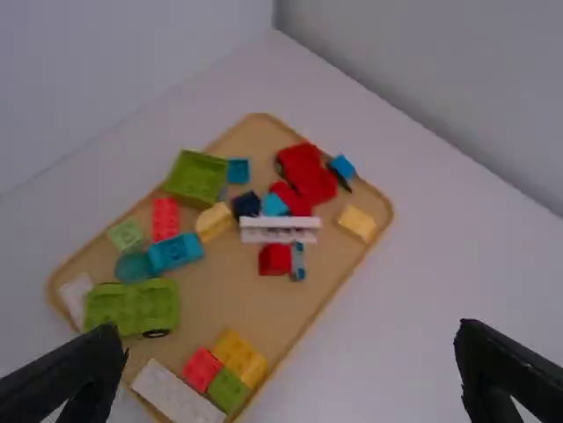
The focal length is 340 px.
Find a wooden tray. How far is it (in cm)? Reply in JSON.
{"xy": [270, 308], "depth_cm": 40.6}
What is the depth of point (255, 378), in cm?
36.0
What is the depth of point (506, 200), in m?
0.511
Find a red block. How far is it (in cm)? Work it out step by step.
Pixel: (202, 367)
Opposite edges: (190, 385), (211, 354)
Size in the image = sqrt((211 - 190)**2 + (385 - 354)**2) = 37 px
Physical size ~ 3.6 cm
Distance = focal length * physical size / size in the image = 340 * 3.6 / 37 = 33.1 cm
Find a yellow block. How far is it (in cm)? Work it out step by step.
Pixel: (231, 350)
Opposite edges: (220, 339), (261, 377)
Size in the image = sqrt((261 - 220)**2 + (377 - 339)**2) = 56 px
Physical size ~ 6.0 cm
Distance = focal length * physical size / size in the image = 340 * 6.0 / 56 = 36.4 cm
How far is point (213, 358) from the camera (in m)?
0.355
